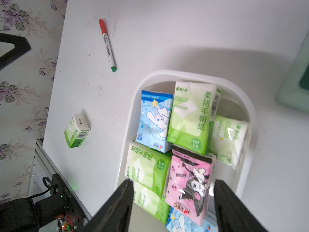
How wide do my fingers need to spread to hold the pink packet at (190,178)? 4.9 cm
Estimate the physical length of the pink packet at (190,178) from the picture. 6.9 cm
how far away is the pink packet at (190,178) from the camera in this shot 15.4 cm
